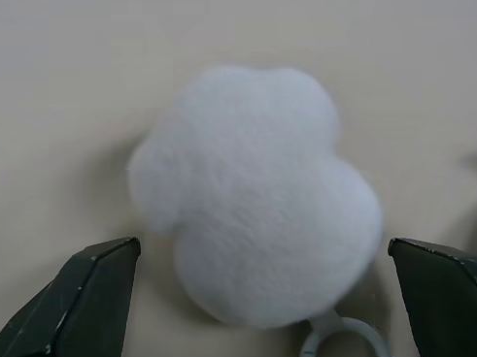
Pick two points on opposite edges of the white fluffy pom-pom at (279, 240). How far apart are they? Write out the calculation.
Actual size ≈ 5.0 cm
Endpoints: (181, 285), (376, 196)
Size in the image = sqrt((376 - 181)^2 + (285 - 196)^2) = 214 px
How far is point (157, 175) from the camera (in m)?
0.08
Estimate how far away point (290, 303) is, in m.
0.08
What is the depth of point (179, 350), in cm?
9.7
